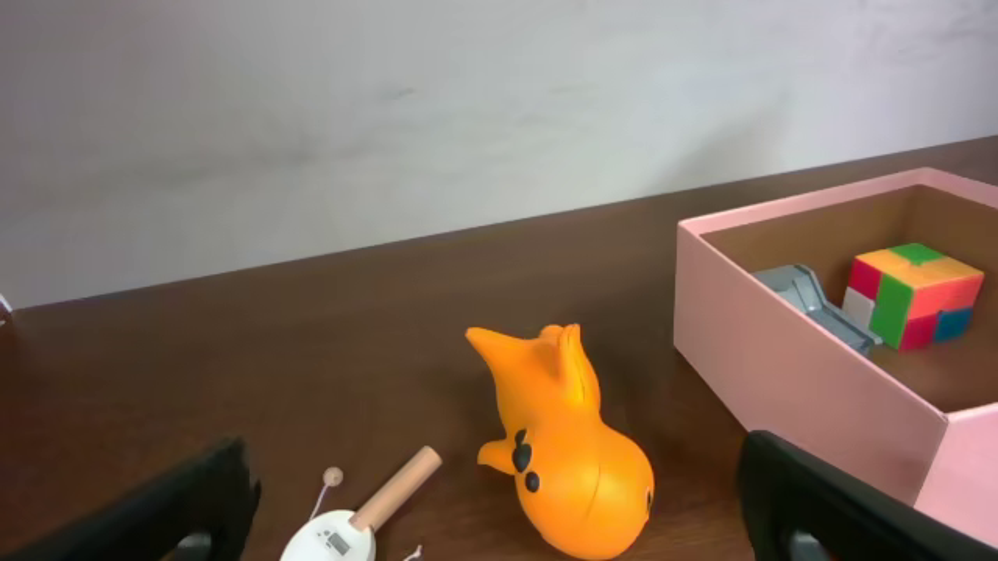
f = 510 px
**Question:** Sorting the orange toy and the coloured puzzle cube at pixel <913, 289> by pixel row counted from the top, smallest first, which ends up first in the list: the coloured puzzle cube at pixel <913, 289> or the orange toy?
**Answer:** The coloured puzzle cube

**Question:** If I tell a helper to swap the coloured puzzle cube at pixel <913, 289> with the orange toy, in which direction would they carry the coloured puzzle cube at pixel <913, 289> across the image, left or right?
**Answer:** Left

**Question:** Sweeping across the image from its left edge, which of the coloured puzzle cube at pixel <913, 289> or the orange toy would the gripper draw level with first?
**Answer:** The orange toy

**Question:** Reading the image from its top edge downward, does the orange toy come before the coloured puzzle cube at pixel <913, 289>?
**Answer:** No

